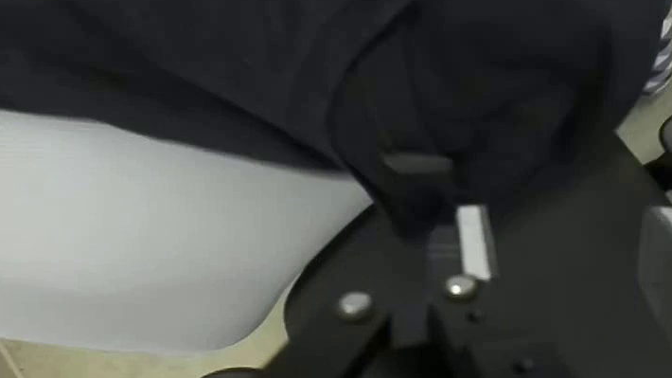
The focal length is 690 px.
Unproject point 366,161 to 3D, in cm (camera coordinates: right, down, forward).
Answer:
(1.9, -1.6, 40.9)

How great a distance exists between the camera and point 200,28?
34.1 centimetres

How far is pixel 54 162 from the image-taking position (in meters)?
0.421

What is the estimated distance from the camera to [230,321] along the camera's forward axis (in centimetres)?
67.8

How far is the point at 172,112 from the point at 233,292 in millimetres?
287

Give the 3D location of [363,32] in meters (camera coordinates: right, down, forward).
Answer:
(0.014, -0.079, 0.351)

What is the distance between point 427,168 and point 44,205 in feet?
0.745

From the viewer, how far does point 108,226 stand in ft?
1.576

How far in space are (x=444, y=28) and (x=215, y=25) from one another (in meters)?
0.118

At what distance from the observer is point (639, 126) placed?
4.198 feet

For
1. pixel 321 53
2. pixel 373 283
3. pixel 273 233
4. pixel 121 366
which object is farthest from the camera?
pixel 121 366

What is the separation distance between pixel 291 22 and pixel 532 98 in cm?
15.4

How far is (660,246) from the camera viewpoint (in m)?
0.152

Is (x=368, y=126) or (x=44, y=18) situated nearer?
(x=44, y=18)

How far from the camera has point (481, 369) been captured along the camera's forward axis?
0.097 meters

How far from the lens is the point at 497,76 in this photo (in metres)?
0.390

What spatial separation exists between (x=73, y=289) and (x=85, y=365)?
1198 mm

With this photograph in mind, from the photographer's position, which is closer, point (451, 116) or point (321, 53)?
point (321, 53)

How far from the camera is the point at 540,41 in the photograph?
369 mm

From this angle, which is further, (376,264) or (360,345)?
(376,264)

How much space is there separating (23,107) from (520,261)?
1.760ft

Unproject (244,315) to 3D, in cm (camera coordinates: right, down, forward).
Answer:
(-8.3, 11.9, 67.3)

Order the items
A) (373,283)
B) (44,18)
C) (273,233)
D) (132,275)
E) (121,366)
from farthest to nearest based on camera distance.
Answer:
(121,366), (373,283), (273,233), (132,275), (44,18)
